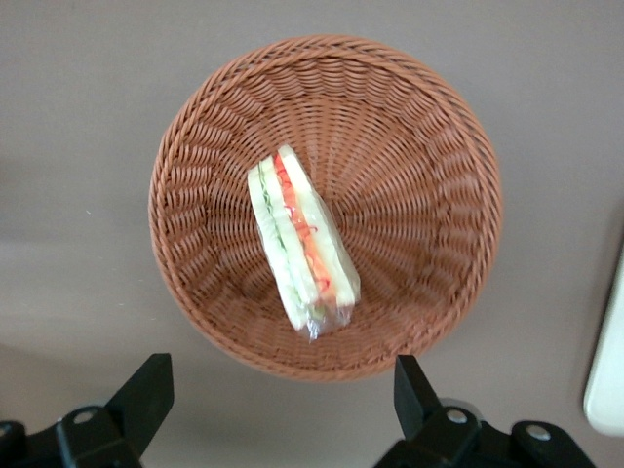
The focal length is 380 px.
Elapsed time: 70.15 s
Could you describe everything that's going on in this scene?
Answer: A round brown wicker basket sits on a plain grey surface with a wrapped sandwich lying inside it. Two black gripper fingers reach in from the bottom of the picture. Part of a white object with a rounded corner shows at the right edge.
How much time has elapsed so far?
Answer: 70.15 s
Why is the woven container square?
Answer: It isn't square; the woven container is round.
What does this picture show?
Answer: It shows a wrapped sandwich in a woven basket on a grey surface, seen from above with black gripper fingers at the bottom.
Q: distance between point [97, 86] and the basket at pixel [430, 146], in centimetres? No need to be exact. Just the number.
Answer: 31
